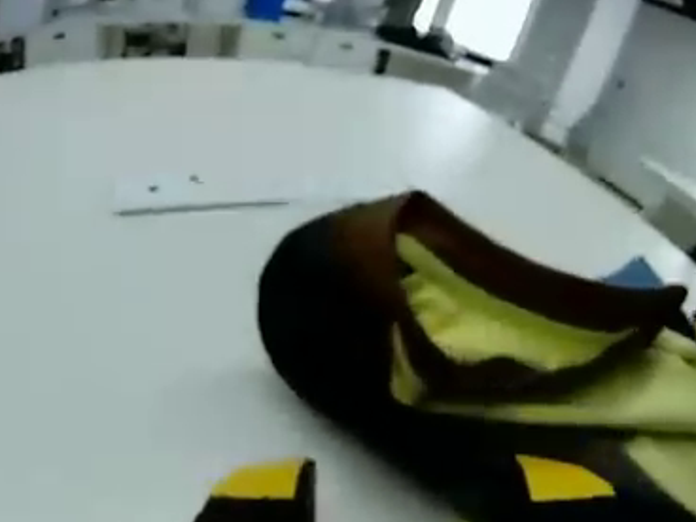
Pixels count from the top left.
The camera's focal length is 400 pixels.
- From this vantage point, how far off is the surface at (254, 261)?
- 9.2 inches
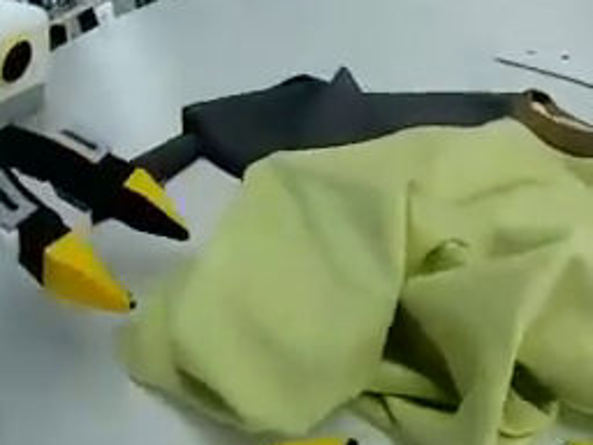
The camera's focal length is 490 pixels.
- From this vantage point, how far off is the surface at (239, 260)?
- 8.1 inches
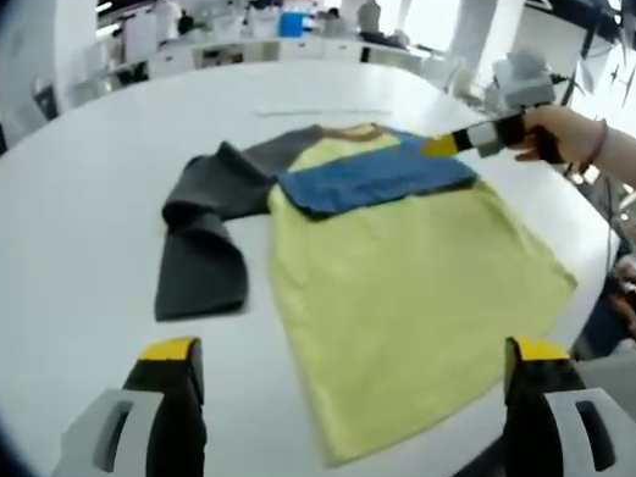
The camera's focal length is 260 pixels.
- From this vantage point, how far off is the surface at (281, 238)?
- 9.5 inches
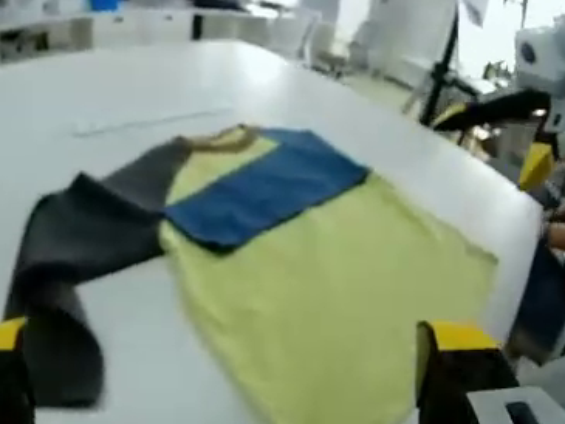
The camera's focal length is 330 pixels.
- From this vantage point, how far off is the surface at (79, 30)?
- 78.4 inches
